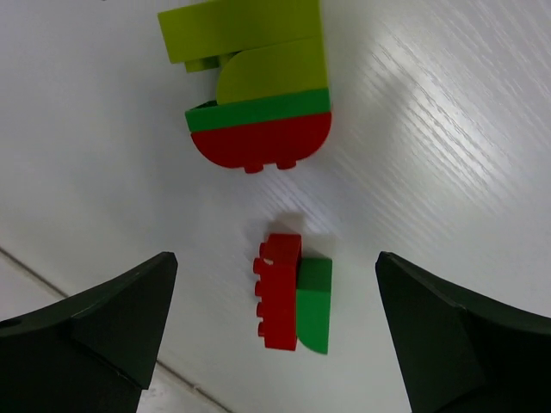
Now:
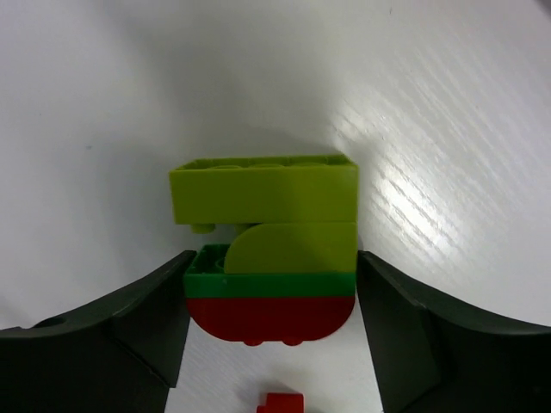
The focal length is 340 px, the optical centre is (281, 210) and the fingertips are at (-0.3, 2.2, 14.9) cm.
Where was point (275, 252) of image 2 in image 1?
[257, 79]
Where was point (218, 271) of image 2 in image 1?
[213, 105]
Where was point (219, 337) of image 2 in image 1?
[222, 165]
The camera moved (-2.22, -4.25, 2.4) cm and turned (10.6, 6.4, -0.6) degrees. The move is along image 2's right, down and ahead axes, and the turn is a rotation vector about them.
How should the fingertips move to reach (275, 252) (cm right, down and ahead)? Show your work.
In image 1: (257, 79)
Lens distortion: small
With the camera's turn undone = (257, 79) rotated by (-10.6, -6.4, 0.6) degrees = (222, 146)
Disparity in y = 146 − 252 = -106 px
Pixels from centre = 146 − 210 = -64 px
Depth = (focal length × move down − pixels from centre × move ahead) / disparity = (340 × (-4.25) − (-64) × 2.4) / (-106) = (-1445 − (-153.6)) / (-106) = -1291.4 / (-106) = 12.2 cm
Right of the camera = (x − centre x) × depth / focal length = (275 − 281) × 12.2 / 340 = -0.2 cm
Down from the camera = (y − centre y) × depth / focal length = (252 − 210) × 12.2 / 340 = 1.5 cm
From the fingertips = (right, down, depth) − fingertips = (-0.2, 1.5, 12.2) − (-0.3, 2.2, 14.9) = (0.1, -0.7, -2.7) cm
Is that point where the fingertips would close? no
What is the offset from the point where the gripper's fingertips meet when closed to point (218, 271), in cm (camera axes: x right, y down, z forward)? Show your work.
In image 1: (213, 105)
Lens distortion: small
With the camera's turn undone = (213, 105) rotated by (-10.6, -6.4, 0.6) degrees = (177, 168)
Disparity in y = 168 − 271 = -103 px
Pixels from centre = 168 − 210 = -42 px
Depth = (focal length × move down − pixels from centre × move ahead) / disparity = (340 × (-4.25) − (-42) × 2.4) / (-103) = (-1445 − (-100.8)) / (-103) = -1344.2 / (-103) = 13.1 cm
Right of the camera = (x − centre x) × depth / focal length = (218 − 281) × 13.1 / 340 = -2.4 cm
Down from the camera = (y − centre y) × depth / focal length = (271 − 210) × 13.1 / 340 = 2.4 cm
From the fingertips = (right, down, depth) − fingertips = (-2.4, 2.4, 13.1) − (-0.3, 2.2, 14.9) = (-2.1, 0.2, -1.8) cm
Is that point where the fingertips would close? maybe
